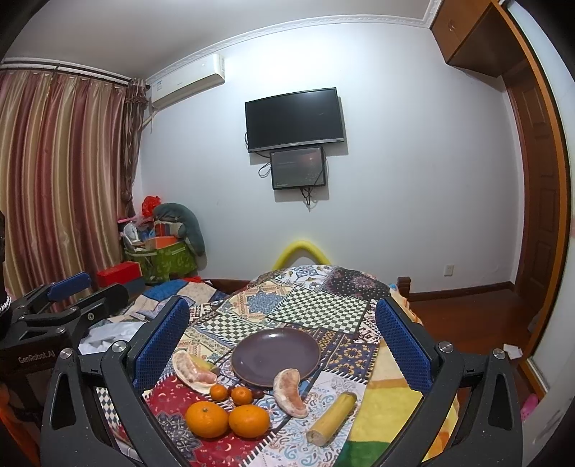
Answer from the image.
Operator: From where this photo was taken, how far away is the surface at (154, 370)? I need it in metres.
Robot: 0.070 m, roughly.
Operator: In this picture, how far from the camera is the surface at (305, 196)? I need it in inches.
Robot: 64.7 in, roughly.
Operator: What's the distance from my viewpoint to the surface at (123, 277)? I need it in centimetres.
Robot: 106.1 cm, roughly.
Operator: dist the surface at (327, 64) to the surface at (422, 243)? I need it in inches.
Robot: They're about 63.1 in apart.
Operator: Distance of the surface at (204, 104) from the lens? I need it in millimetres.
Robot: Somewhere near 1690 mm.
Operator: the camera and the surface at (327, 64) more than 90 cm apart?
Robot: yes
